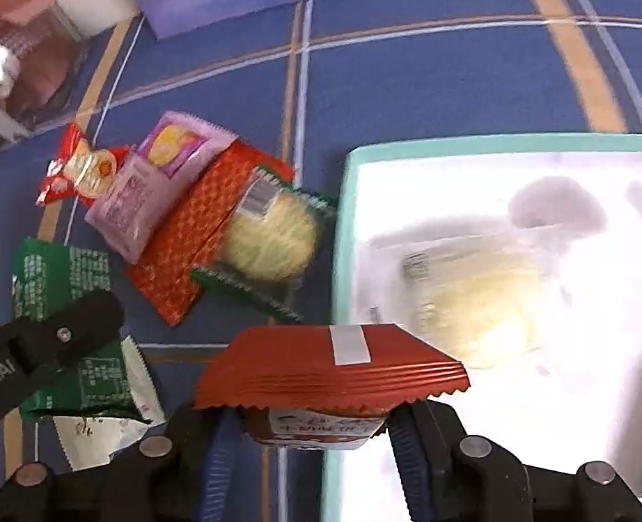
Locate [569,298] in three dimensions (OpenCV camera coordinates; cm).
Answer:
(12.6, 2.0, 19.0)

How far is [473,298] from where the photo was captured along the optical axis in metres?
0.164

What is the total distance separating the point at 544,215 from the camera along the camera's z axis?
0.208m

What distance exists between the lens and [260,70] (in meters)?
0.308

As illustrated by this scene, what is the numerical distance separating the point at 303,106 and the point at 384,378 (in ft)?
0.767

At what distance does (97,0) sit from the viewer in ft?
1.265

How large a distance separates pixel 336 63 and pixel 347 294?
181 millimetres

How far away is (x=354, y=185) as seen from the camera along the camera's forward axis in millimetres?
220

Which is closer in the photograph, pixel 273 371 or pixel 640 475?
pixel 273 371

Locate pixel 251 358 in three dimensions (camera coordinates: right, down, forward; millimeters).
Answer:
(-16, 23, 98)

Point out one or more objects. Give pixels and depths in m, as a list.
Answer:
- red-and-white crimped biscuit packet [329, 375]: 0.090 m

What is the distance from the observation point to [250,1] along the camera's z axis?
330 mm

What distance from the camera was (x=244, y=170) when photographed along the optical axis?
0.261m

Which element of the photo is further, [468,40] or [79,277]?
[468,40]

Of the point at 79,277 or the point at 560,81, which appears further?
the point at 560,81

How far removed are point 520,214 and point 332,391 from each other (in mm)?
171

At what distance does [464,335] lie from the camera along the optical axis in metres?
0.161

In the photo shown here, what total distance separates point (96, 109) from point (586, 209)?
0.416 m
